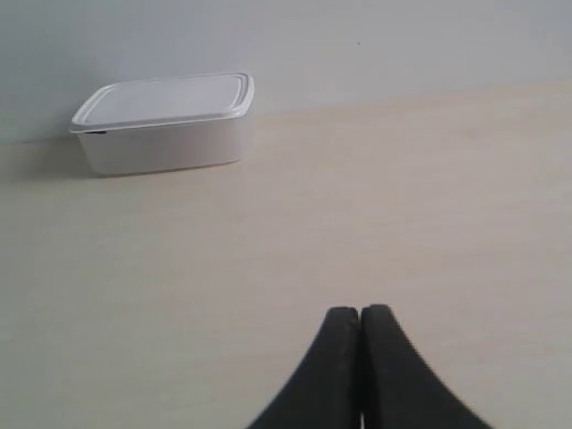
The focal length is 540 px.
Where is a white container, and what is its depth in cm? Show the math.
Pixel: (164, 122)
Edges: (72, 133), (246, 118)
Size in pixels = sqrt((246 - 72)^2 + (133 - 118)^2) = 175 px
Real size: about 17.6 cm
Depth = focal length * real size / size in pixels = 540 * 17.6 / 175 = 54.3 cm
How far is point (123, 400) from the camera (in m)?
0.337
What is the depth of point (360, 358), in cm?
9.9
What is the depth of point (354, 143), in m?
0.609
